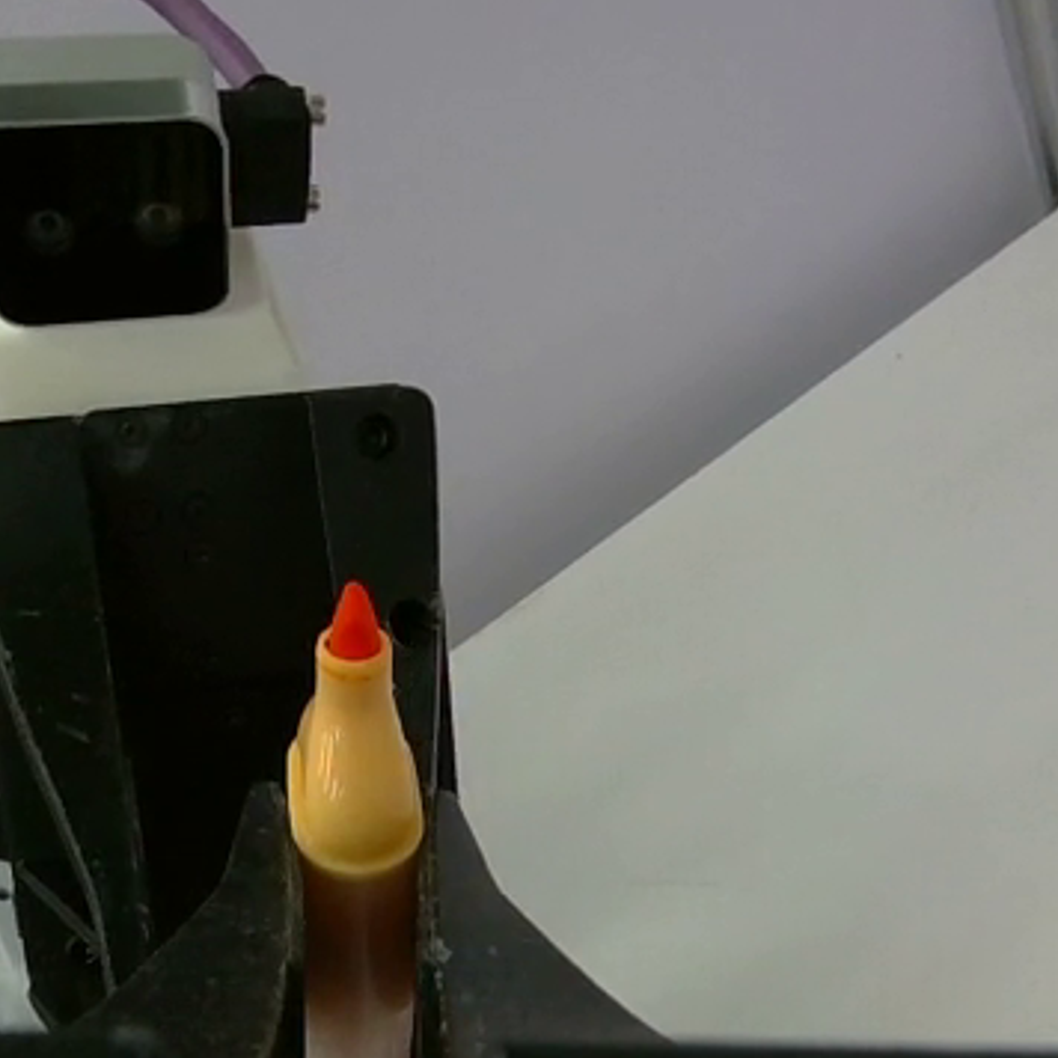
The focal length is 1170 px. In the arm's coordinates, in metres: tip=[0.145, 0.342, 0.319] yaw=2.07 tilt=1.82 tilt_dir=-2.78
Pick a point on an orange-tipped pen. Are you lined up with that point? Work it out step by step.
Orange-tipped pen: at (352, 777)
Spot straight below the gripper: below the picture
Offset right in the picture ≈ 0.012 m
Offset up in the picture ≈ -0.026 m, after correcting for the viewing angle (in raw pixels, the point is above the landing spot)
Picture right, in the arm's axes = (cos(yaw), sin(yaw)) = (cos(2.07), sin(2.07)) = (-0.479, 0.878)
Picture up, in the arm's axes = (-sin(yaw), cos(yaw)) = (-0.878, -0.479)
Move = offset right * picture right + offset up * picture up = 0.012 * (-0.479, 0.878) + (-0.026) * (-0.878, -0.479) = (0.017, 0.023) m
Target = tip + move = (0.145, 0.342) + (0.017, 0.023) = (0.162, 0.365) m
Distance to move = sqrt(0.017^2 + 0.023^2) = 0.029 m
Lined up (within 0.02 m)? 0.029 >= 0.02, so no
